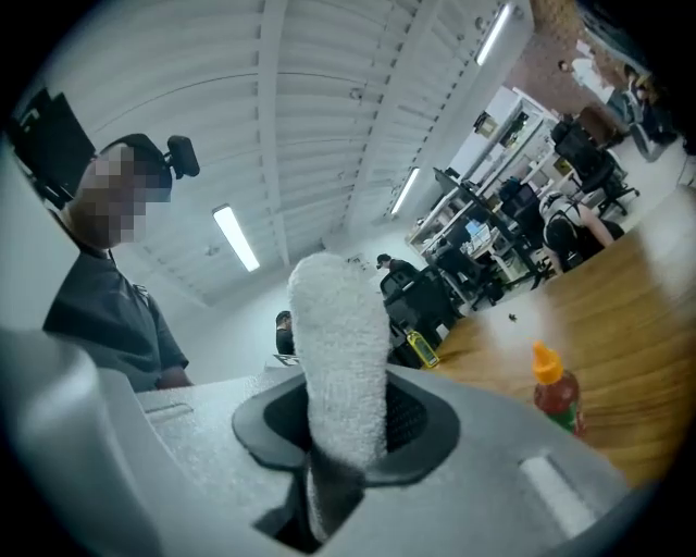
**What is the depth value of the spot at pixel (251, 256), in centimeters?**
Looks like 199.3cm.

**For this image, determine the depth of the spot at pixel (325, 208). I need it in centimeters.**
Somewhere near 287.7cm.

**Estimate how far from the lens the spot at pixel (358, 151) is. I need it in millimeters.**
Roughly 2149mm from the viewpoint.

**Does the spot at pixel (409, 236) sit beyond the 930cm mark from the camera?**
no

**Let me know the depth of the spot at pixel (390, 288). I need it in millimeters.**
1153mm, roughly.

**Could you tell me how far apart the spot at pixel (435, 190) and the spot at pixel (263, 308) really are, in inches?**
About 191.2in, straight-line.

